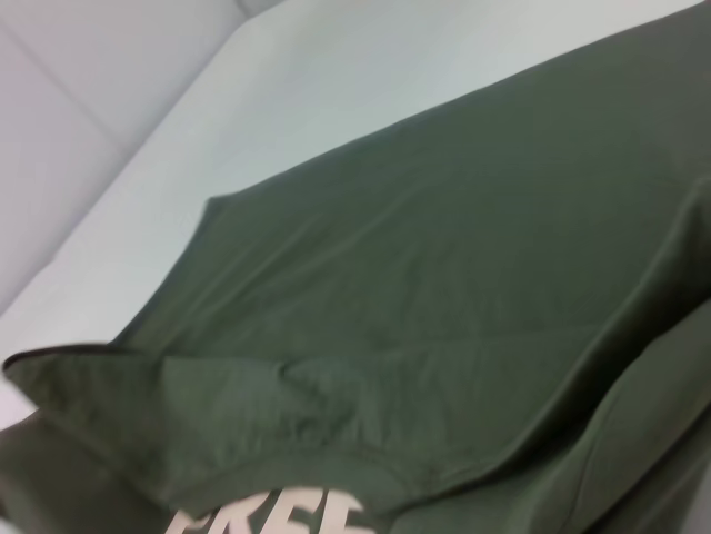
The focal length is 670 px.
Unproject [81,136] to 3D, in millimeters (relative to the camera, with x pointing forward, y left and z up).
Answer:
(991, 409, 194)

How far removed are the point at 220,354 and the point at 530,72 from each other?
0.309 m

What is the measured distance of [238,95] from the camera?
0.929 m

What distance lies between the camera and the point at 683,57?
414mm

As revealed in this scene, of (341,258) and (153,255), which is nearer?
(341,258)

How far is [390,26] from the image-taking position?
76.2 centimetres

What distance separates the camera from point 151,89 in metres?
1.079

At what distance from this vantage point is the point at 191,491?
0.400 metres

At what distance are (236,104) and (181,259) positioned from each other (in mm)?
335

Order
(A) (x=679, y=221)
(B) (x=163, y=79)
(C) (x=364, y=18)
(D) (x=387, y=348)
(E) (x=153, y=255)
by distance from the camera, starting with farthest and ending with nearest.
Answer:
(B) (x=163, y=79) > (C) (x=364, y=18) > (E) (x=153, y=255) > (D) (x=387, y=348) > (A) (x=679, y=221)

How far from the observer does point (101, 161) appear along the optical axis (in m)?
1.013

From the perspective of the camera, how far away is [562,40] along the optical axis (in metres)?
0.517

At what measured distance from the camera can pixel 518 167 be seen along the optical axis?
1.424 feet

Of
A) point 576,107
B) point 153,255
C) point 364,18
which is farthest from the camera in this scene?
point 364,18

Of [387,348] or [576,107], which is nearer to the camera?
[387,348]

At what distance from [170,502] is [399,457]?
0.532ft

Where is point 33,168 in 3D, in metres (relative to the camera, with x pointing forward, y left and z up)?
(0.937, 0.453, 0.139)

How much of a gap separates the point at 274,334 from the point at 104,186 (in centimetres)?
66.5

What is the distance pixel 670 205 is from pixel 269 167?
17.07 inches

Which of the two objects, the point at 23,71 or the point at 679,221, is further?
the point at 23,71

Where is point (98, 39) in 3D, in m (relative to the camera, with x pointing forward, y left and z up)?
(1.011, 0.393, 0.342)

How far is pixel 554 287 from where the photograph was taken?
0.347m

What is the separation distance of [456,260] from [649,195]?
11.2cm
